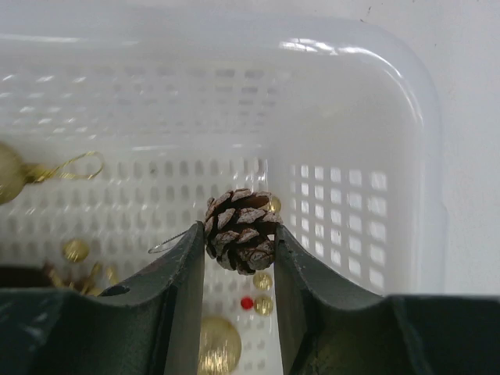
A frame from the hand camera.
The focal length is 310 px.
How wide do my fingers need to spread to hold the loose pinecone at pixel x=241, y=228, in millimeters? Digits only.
32

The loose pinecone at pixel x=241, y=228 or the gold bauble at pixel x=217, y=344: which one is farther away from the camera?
gold bauble

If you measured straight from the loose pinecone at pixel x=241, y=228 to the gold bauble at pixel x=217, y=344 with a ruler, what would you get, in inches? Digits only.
3.5

